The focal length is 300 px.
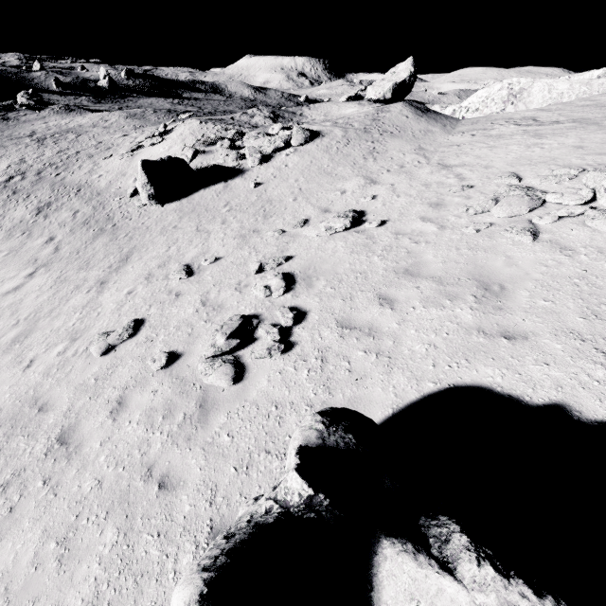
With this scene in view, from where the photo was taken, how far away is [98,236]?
1530 centimetres

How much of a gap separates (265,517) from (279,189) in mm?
14634

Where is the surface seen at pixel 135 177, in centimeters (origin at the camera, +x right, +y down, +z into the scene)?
(-1127, -846, 2044)

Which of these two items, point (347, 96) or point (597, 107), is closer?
point (597, 107)

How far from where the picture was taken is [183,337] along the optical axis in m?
7.54

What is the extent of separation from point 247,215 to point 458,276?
9.60m

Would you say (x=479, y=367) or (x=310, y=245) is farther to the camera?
(x=310, y=245)

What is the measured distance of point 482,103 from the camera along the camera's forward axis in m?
20.6

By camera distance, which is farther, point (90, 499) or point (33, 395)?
point (33, 395)

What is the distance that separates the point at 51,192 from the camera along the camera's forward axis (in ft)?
68.6

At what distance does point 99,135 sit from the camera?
3209cm

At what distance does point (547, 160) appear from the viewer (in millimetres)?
10500

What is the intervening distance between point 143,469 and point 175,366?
87.6 inches

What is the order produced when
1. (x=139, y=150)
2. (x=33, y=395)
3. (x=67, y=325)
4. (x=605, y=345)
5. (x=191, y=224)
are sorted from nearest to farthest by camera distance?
(x=605, y=345) → (x=33, y=395) → (x=67, y=325) → (x=191, y=224) → (x=139, y=150)

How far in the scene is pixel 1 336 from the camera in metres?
9.84

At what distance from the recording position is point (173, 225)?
571 inches

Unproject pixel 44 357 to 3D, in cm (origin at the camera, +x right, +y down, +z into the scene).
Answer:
(-711, 150, 834)

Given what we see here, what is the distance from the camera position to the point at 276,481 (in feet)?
14.0

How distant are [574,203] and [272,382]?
8.53 metres

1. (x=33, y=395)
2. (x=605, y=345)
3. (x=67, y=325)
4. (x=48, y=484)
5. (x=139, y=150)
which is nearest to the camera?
(x=605, y=345)

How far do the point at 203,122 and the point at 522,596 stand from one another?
29613mm

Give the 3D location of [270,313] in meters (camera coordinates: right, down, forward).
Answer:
(-0.80, 0.27, 7.42)

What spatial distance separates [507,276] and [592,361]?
7.73 ft
